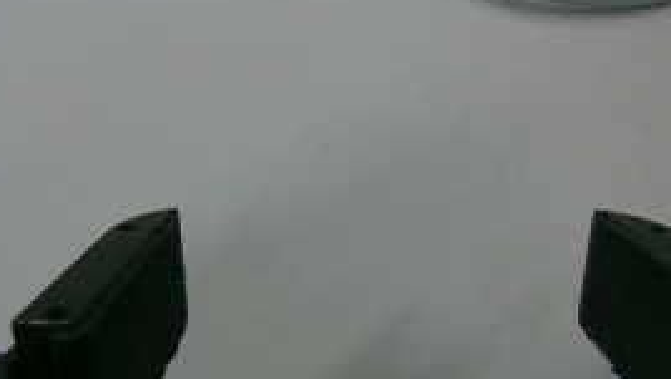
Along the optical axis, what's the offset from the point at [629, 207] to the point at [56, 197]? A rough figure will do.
35 millimeters
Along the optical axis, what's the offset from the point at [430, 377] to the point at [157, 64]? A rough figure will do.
85 millimeters
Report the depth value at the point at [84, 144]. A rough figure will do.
197 millimeters
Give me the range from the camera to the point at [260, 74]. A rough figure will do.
203 millimeters
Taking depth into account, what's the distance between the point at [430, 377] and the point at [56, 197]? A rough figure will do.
136 millimeters
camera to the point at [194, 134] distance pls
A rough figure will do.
191 millimeters
